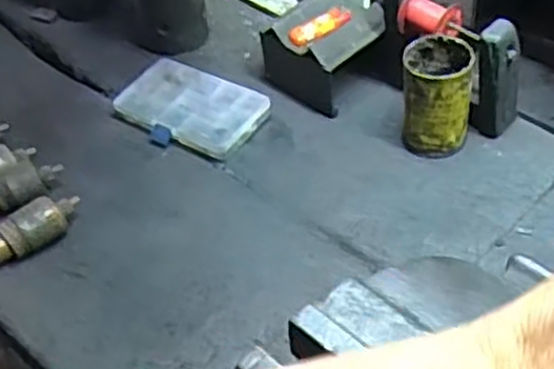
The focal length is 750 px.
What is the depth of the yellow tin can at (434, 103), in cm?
84.4
